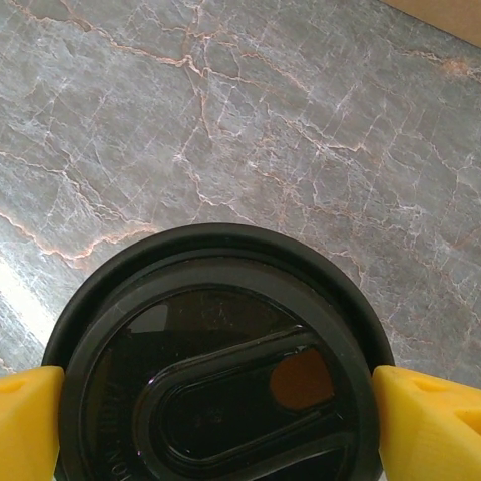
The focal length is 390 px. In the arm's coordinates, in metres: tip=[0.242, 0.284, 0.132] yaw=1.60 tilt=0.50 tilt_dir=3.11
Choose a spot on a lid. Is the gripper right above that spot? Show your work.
Lid: pixel (218, 350)
Spot straight below the gripper: (219, 384)
Offset right in the picture ≈ 0.000 m
Offset up in the picture ≈ 0.010 m
Picture right, in the arm's axes = (cos(yaw), sin(yaw)) = (cos(1.60), sin(1.60)) = (-0.029, 1.000)
Picture up, in the arm's axes = (-sin(yaw), cos(yaw)) = (-1.000, -0.029)
Move = offset right × picture right + offset up × picture up = 0.000 × (-0.029, 1.000) + 0.010 × (-1.000, -0.029) = (-0.010, 0.000) m
New position = tip + move = (0.242, 0.284) + (-0.010, 0.000) = (0.232, 0.284) m
Length of the move = √((-0.010)² + 0.000²) = 0.010 m
Lined up (within 0.02 m)? 0.010 < 0.02, so yes
